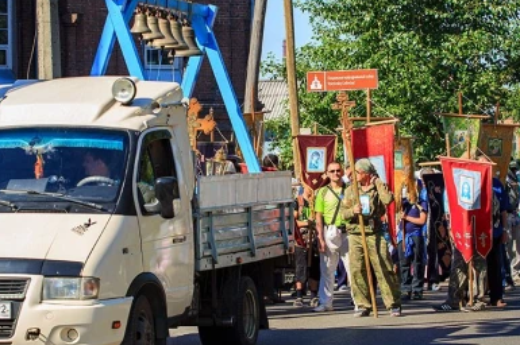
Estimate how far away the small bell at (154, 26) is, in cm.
1798.4
